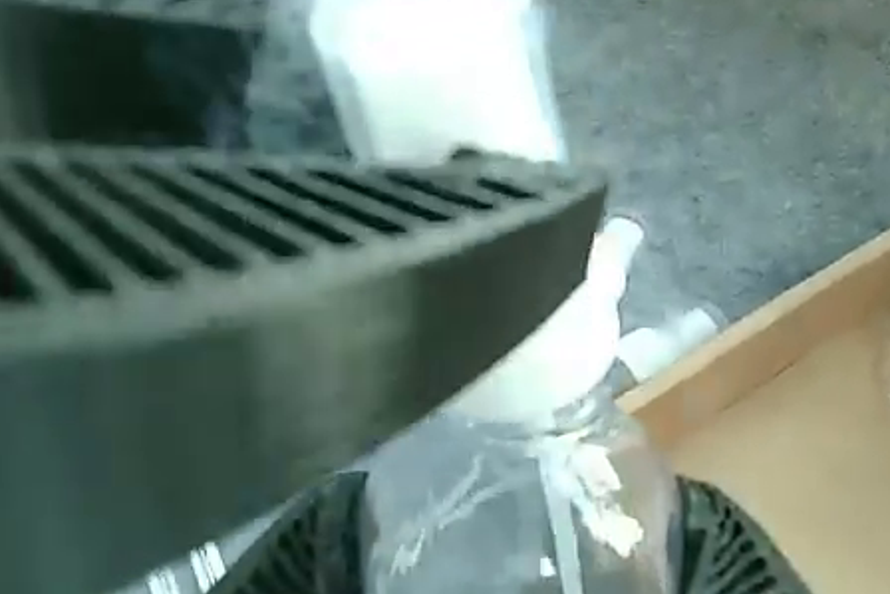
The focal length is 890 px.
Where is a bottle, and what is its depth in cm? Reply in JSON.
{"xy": [521, 571], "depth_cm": 9.8}
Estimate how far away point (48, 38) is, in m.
0.08
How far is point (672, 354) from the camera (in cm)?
26.1
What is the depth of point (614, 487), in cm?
9.9
